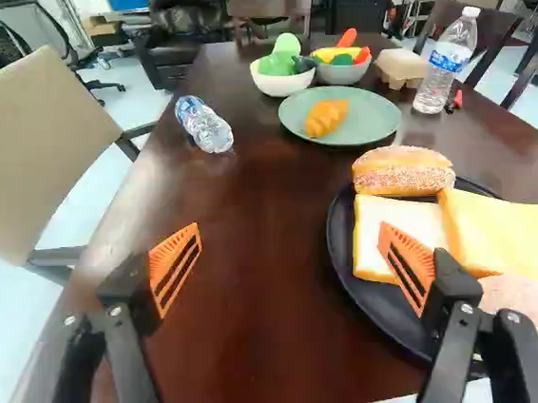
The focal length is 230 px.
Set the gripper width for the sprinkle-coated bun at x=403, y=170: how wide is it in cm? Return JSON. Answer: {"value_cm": 6.5}
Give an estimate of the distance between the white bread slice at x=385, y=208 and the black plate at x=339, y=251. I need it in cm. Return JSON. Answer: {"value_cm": 8.0}
